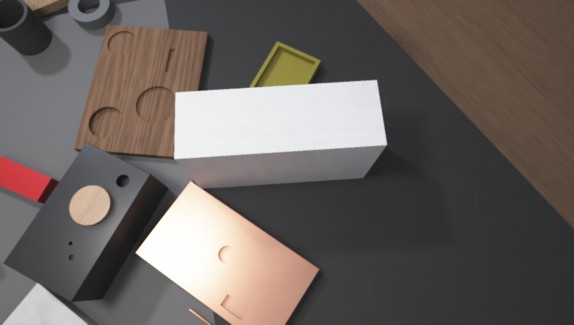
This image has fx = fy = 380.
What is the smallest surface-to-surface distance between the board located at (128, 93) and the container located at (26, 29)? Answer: About 3.2 inches
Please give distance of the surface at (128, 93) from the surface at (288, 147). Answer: About 10.6 inches
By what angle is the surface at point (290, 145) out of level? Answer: About 0°
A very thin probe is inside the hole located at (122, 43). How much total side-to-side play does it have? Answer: About 1.6 inches
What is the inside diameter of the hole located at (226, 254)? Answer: About 0.8 inches
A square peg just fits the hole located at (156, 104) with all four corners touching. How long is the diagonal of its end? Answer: About 2.1 inches
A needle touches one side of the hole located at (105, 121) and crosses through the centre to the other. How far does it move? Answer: About 1.8 inches
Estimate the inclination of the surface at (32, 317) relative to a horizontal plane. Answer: About 0°
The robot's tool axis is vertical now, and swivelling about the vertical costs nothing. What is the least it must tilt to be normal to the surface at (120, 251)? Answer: About 90°
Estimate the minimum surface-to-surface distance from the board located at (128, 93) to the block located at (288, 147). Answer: About 0.5 inches
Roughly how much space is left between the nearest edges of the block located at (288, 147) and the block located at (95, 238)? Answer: About 1.6 inches
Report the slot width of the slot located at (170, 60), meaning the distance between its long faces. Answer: About 0.3 inches
